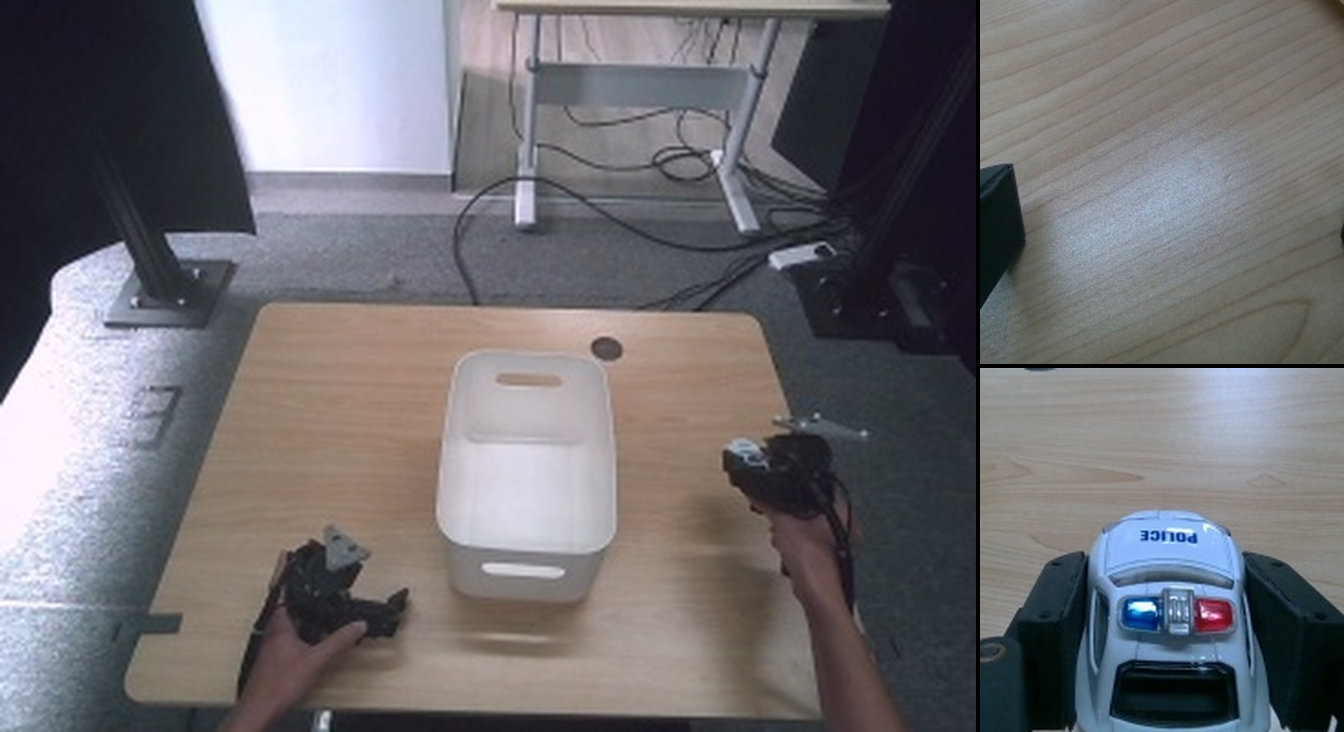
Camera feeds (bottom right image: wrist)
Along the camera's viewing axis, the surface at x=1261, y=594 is 85 mm out.
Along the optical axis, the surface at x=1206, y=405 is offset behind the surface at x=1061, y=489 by 42 mm.
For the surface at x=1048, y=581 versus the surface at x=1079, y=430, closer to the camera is the surface at x=1048, y=581.
